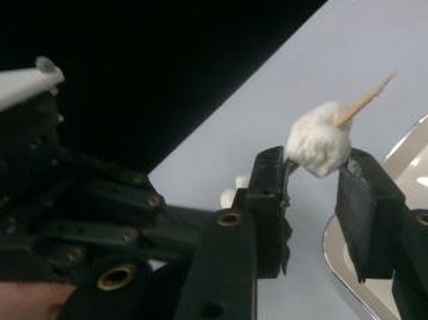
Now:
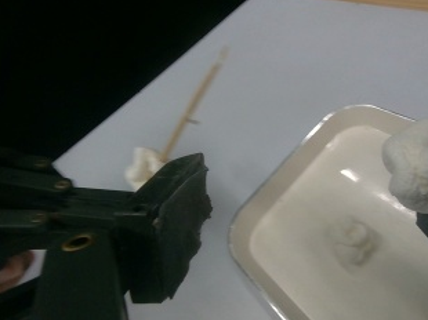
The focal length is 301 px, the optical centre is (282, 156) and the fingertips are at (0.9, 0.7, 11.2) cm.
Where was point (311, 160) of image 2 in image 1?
[403, 168]
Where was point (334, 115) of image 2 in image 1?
out of view
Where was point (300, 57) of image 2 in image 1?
[381, 59]
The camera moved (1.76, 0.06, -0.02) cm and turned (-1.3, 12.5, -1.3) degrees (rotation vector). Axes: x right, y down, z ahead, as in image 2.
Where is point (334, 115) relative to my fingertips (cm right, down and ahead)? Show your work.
Same point in image 1: out of view, so can't triangulate
Estimated depth ≈ 24.0 cm
Right of the camera = (x - centre x) · depth / focal length = (334 - 282) · 24.0 / 301 = 4.1 cm
Down from the camera = (y - centre y) · depth / focal length = (115 - 156) · 24.0 / 301 = -3.3 cm
From the fingertips = (right, down, depth) - fingertips = (4.1, -3.3, 24.0) - (0.9, 0.7, 11.2) = (3.2, -4.0, 12.8) cm
Would closing now pinch that exact spot? no
